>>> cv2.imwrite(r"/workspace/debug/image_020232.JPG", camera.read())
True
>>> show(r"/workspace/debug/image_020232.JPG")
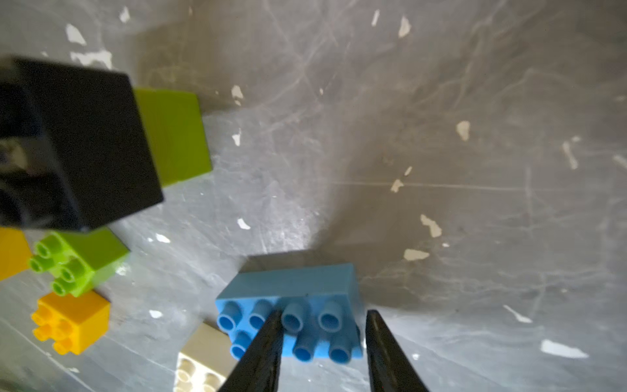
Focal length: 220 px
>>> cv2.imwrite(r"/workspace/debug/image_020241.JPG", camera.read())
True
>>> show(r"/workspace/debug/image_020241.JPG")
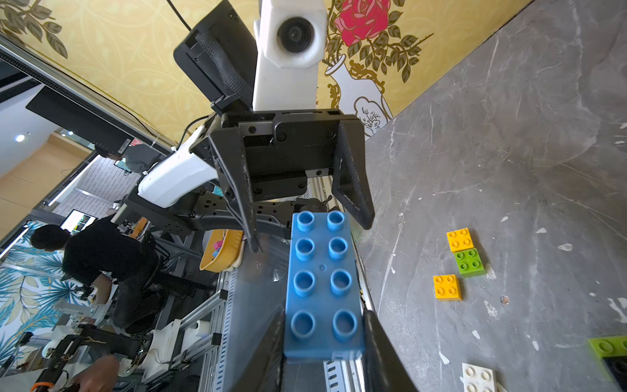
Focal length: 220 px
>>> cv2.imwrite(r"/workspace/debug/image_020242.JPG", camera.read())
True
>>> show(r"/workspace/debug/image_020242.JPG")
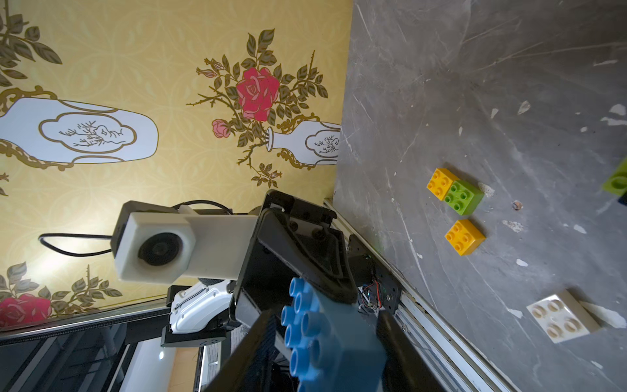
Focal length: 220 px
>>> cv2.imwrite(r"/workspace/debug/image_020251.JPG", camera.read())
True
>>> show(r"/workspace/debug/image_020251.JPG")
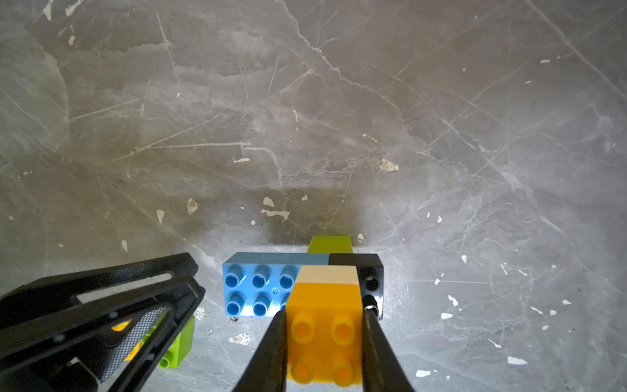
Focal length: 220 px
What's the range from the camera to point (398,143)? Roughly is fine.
The camera is 7 inches from point (398,143).
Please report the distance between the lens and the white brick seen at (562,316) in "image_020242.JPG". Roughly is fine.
It's 8 inches away.
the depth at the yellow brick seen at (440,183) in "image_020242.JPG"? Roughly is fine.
I'd say 12 inches.
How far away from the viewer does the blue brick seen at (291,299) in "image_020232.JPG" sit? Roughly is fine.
Roughly 4 inches.
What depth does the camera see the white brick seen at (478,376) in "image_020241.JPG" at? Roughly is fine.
That's 11 inches.
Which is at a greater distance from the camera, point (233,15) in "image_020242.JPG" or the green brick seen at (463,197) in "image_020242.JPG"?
I'd go with point (233,15) in "image_020242.JPG".
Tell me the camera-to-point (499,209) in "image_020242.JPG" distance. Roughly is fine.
Maybe 10 inches.
